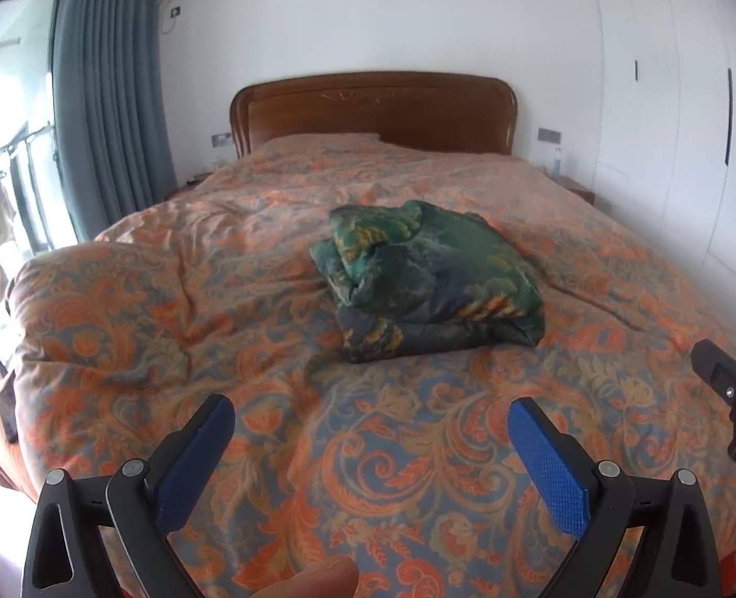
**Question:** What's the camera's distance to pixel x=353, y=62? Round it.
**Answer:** Roughly 157 cm from the viewpoint.

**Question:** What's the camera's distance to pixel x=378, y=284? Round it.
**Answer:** Roughly 33 cm from the viewpoint.

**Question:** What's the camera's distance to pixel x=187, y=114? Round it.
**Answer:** Roughly 171 cm from the viewpoint.

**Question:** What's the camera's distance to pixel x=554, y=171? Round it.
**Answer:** Roughly 183 cm from the viewpoint.

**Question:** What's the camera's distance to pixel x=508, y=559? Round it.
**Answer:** Roughly 15 cm from the viewpoint.

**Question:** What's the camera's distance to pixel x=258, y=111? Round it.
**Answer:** Roughly 162 cm from the viewpoint.

